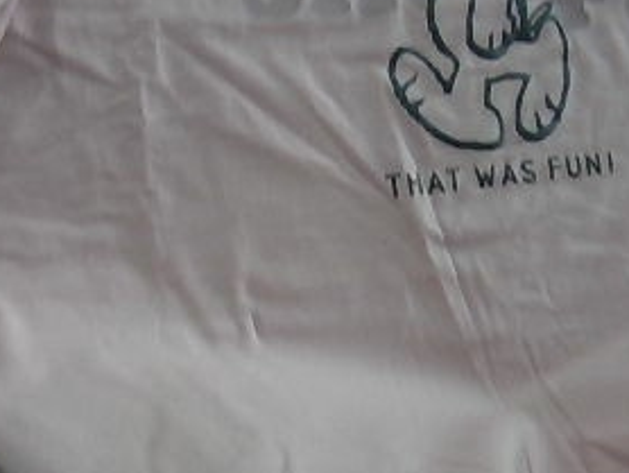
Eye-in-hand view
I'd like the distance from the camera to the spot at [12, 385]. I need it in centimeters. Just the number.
35.9
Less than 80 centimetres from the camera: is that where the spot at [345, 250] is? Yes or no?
Yes.
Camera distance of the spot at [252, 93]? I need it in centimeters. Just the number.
43.2
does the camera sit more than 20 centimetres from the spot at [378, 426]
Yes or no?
Yes.
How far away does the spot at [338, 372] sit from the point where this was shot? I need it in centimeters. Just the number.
42.6
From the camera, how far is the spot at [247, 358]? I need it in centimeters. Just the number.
41.4
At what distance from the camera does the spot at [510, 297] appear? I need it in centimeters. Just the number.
45.7
